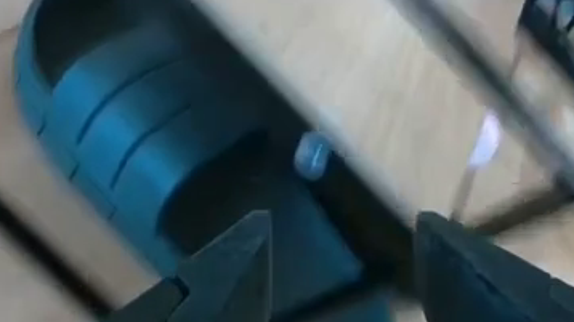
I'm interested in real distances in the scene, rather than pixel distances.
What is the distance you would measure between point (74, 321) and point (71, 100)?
9.3 cm

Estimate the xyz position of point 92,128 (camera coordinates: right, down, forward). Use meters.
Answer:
(-0.080, -0.013, 0.215)

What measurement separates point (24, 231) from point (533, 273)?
219mm

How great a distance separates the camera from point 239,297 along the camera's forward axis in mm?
73

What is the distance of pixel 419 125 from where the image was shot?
17.14 inches

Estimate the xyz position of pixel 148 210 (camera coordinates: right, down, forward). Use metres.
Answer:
(-0.057, 0.020, 0.215)

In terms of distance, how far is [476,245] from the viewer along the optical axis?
3.37 inches

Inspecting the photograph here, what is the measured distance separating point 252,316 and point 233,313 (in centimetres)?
1.3

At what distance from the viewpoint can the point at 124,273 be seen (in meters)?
0.246

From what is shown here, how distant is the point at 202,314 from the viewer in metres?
0.064

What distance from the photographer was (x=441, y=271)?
3.49 inches

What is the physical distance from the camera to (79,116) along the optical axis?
216 millimetres

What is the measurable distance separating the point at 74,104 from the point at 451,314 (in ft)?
0.593

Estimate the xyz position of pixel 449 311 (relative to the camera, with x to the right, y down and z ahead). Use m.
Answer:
(0.027, 0.025, 0.086)

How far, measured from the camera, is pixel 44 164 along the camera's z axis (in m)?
0.253

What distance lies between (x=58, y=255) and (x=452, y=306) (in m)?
0.198

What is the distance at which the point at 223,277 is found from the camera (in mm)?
74
